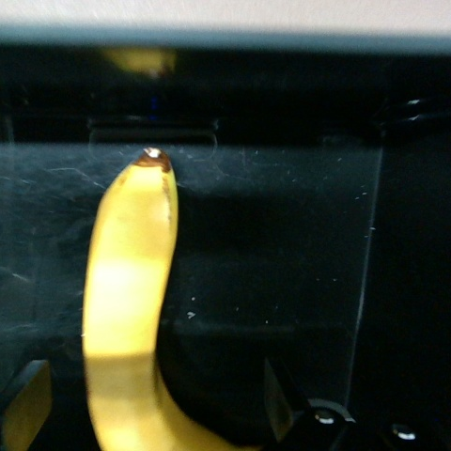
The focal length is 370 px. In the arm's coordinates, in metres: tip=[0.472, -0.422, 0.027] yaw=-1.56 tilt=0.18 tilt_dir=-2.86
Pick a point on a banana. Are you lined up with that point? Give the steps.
Banana: pixel (128, 311)
Spot straight below the gripper: (159, 363)
Error right in the image: about -0.013 m
Error up in the image: about 0.029 m
Image right, in the arm's axes = (cos(yaw), sin(yaw)) = (cos(-1.56), sin(-1.56)) = (0.011, -1.000)
Image up, in the arm's axes = (-sin(yaw), cos(yaw)) = (1.000, 0.011)
Move = error right * image right + error up * image up = -0.013 * (0.011, -1.000) + 0.029 * (1.000, 0.011) = (0.029, 0.013) m
Goal = tip + move = (0.472, -0.422) + (0.029, 0.013) = (0.501, -0.409) m
Length of the move = sqrt(0.029^2 + 0.013^2) = 0.032 m
Lined up (within 0.02 m)? 0.032 >= 0.02, so no
